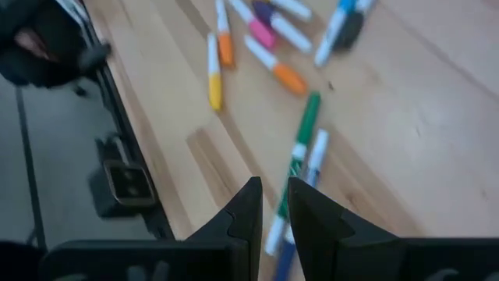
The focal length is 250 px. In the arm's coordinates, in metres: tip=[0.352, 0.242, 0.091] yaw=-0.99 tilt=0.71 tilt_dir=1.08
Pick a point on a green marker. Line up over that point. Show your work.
Green marker: pixel (300, 152)
Going straight down, the gripper lands at: (313, 194)
Gap right in the picture ≈ -0.007 m
Gap up in the picture ≈ 0.033 m
Picture right, in the arm's axes = (cos(yaw), sin(yaw)) = (cos(-0.99), sin(-0.99)) = (0.549, -0.836)
Picture up, in the arm's axes = (-sin(yaw), cos(yaw)) = (0.836, 0.549)
Move = gap right × picture right + gap up × picture up = -0.007 × (0.549, -0.836) + 0.033 × (0.836, 0.549) = (0.024, 0.024) m
Target = tip + move = (0.352, 0.242) + (0.024, 0.024) = (0.376, 0.266) m
Length of the move = √(0.024² + 0.024²) = 0.034 m
Already lined up (within 0.02 m)? 0.034 ≥ 0.02, so no
